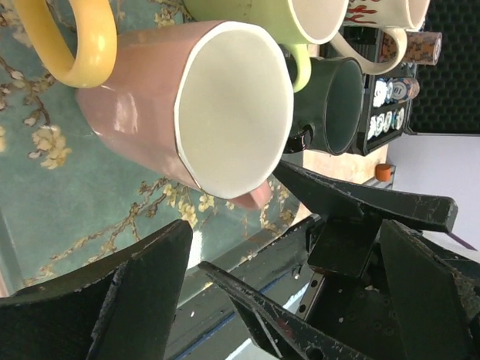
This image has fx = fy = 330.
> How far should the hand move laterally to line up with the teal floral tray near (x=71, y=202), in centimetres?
Around 13.8 cm to the left.
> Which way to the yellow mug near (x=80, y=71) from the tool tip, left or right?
Left, as far as I can tell.
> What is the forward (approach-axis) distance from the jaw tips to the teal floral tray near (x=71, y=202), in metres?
The teal floral tray near (x=71, y=202): 0.047 m.
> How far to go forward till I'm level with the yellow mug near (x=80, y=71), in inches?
That'd be 1.1 in.
